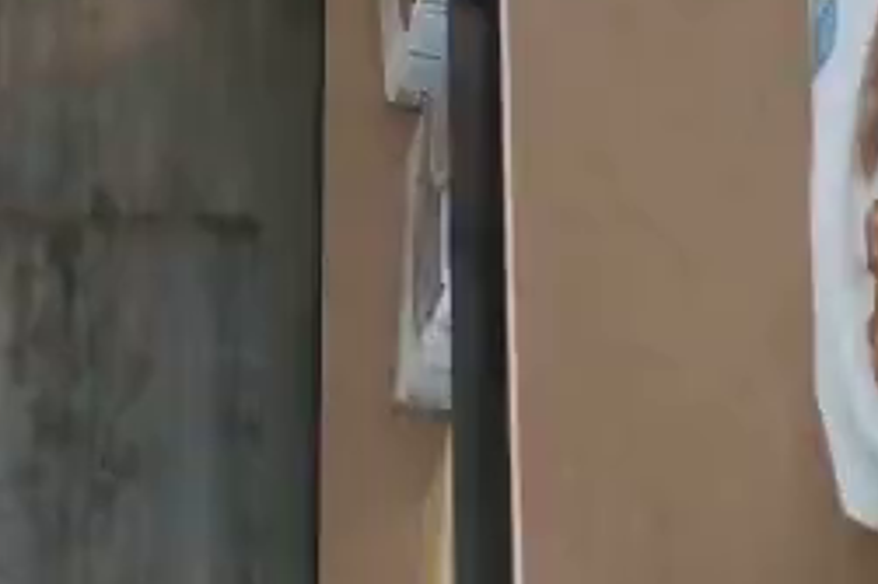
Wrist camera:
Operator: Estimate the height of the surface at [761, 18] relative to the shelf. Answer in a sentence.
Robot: The surface at [761, 18] is 0 millimeters above the shelf.
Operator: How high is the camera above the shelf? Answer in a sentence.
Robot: The camera is 288 millimeters above the shelf.
